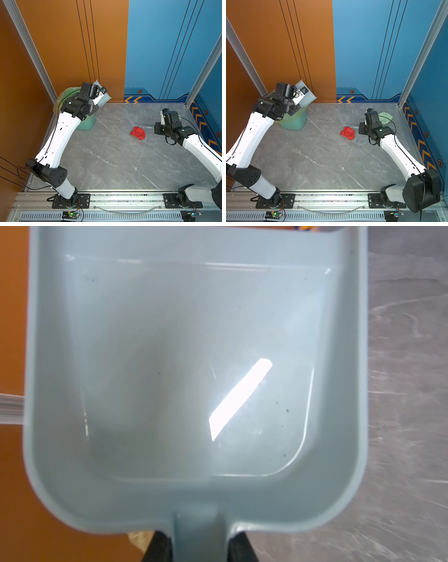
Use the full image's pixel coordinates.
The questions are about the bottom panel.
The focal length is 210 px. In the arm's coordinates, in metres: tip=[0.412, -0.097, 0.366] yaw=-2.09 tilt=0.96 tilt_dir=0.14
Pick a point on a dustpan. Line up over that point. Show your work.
Dustpan: pixel (192, 359)
Where the gripper would land: (197, 517)
Offset right in the image ≈ 0.008 m, after correcting for the viewing angle (in raw pixels, the point is left of the landing spot)
Offset up in the image ≈ 0.064 m
Image right, in the arm's axes = (cos(yaw), sin(yaw)) = (cos(-2.09), sin(-2.09)) = (-0.496, -0.868)
Image up, in the arm's axes = (-sin(yaw), cos(yaw)) = (0.868, -0.496)
Move = offset right × image right + offset up × image up = 0.008 × (-0.496, -0.868) + 0.064 × (0.868, -0.496) = (0.052, -0.039) m
Goal = tip + move = (0.412, -0.097) + (0.052, -0.039) = (0.464, -0.136) m
Length of the move = √(0.052² + (-0.039)²) = 0.065 m
Lined up already (within 0.02 m)? 0.065 ≥ 0.02, so no
